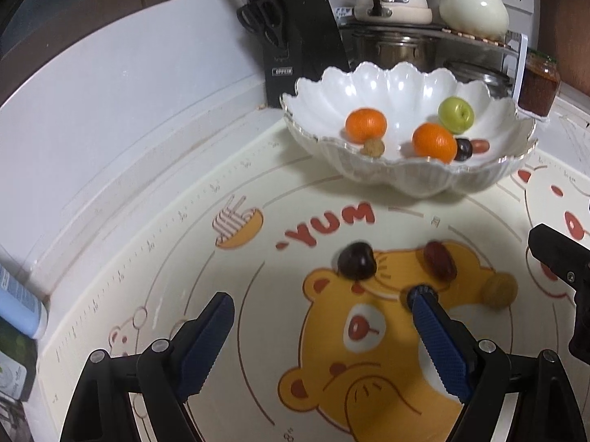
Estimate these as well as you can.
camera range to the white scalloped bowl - 33 cm
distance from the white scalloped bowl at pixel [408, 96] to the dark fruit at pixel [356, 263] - 29 cm
